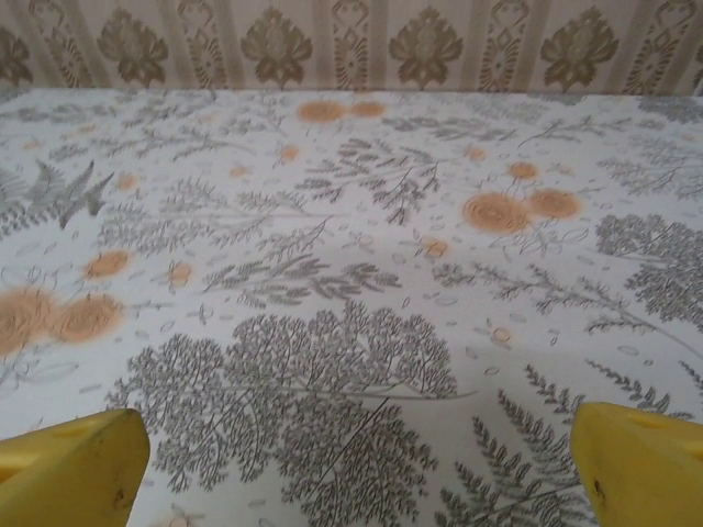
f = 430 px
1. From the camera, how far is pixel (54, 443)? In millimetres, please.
75 mm
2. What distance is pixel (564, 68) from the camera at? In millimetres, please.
410 mm
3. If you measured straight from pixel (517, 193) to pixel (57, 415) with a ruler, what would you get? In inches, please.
11.2 in
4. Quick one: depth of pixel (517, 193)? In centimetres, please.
28.7 cm
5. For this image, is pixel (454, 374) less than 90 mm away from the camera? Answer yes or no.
No
